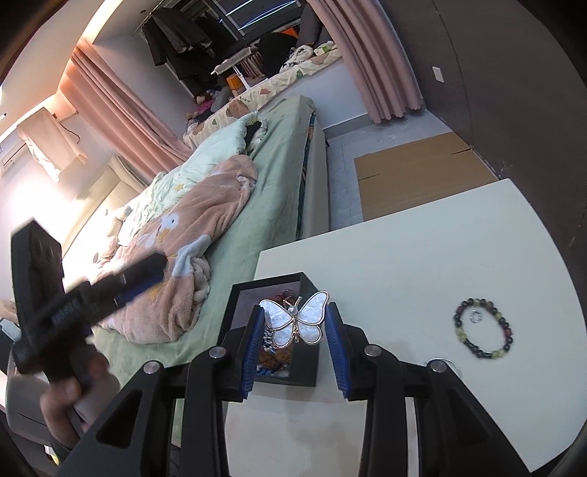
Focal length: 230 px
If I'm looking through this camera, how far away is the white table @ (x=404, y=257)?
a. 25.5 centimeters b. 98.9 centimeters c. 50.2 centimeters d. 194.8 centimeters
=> a
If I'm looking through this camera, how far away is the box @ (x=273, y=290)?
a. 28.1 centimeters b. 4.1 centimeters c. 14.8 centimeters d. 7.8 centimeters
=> a
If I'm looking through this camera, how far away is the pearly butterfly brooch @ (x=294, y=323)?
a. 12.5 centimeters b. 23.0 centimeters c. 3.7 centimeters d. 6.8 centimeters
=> a
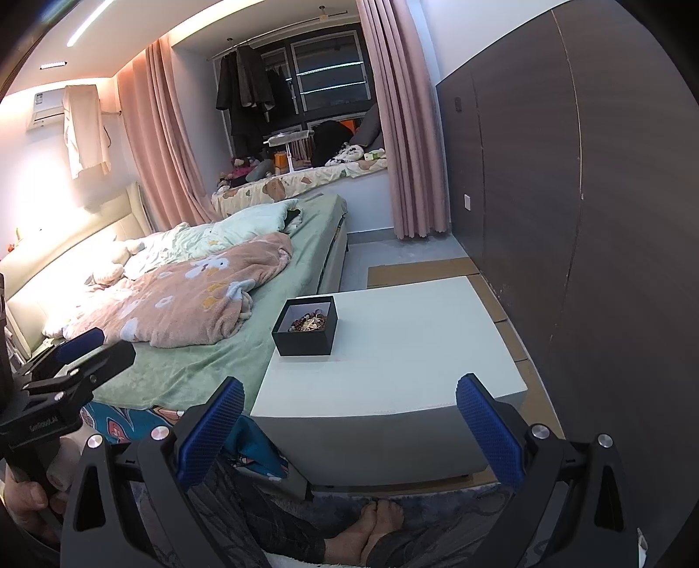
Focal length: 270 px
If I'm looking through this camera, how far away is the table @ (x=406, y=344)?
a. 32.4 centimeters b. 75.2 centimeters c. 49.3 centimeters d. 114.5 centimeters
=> c
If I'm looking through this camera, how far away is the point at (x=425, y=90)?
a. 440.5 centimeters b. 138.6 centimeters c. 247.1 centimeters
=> b
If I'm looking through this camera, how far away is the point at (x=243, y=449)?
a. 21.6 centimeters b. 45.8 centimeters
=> b
